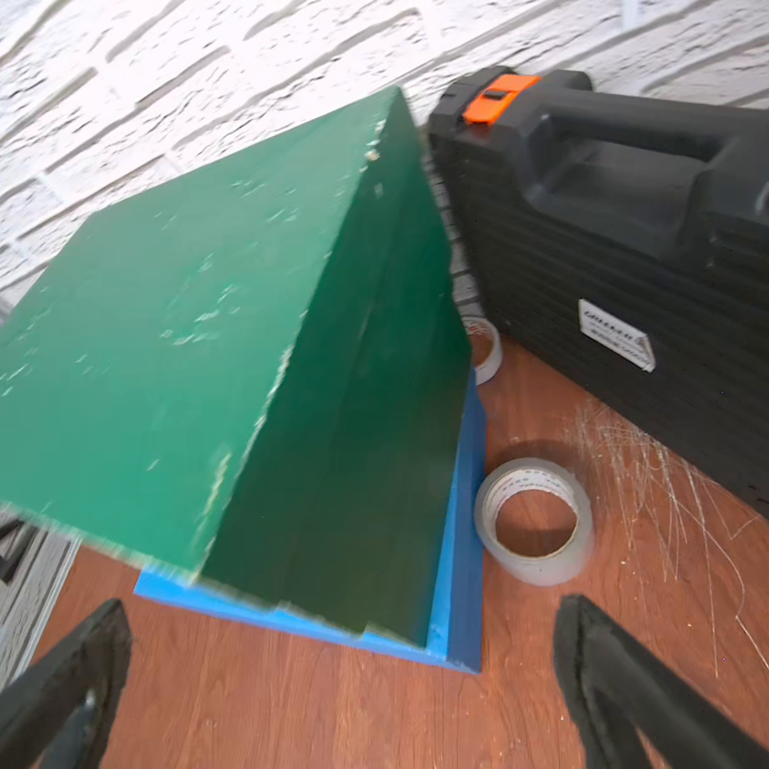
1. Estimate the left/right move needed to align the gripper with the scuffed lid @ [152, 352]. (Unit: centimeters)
The lateral move that lines the hand up with the scuffed lid @ [152, 352] is 9.6 cm to the left.
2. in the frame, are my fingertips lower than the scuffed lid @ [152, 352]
Yes.
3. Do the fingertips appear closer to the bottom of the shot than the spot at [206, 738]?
No.
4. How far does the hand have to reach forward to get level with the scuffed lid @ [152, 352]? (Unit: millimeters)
For the fingertips to be even with the scuffed lid @ [152, 352], the arm must advance 127 mm.
